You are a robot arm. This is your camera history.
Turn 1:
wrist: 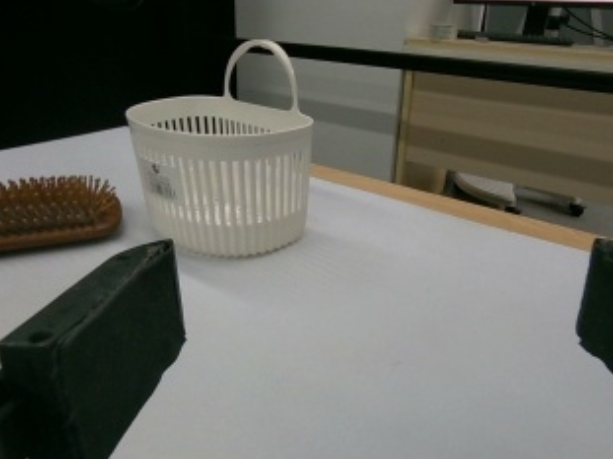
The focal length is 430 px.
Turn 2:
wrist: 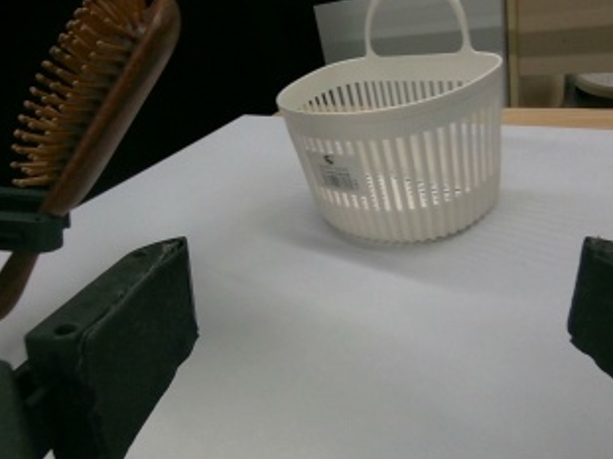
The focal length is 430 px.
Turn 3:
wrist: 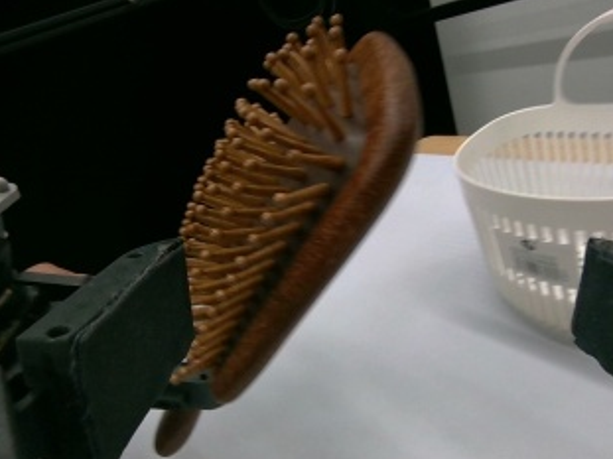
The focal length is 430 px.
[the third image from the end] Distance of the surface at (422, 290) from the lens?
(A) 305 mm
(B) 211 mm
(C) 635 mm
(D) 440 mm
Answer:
(A) 305 mm
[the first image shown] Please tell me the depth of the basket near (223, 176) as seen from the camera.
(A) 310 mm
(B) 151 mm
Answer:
(A) 310 mm
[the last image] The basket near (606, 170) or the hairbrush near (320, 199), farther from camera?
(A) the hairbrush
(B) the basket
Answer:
(B) the basket
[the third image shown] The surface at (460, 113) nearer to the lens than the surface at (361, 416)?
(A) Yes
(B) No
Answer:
(B) No
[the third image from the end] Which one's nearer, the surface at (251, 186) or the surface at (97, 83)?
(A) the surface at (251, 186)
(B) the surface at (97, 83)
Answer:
(A) the surface at (251, 186)
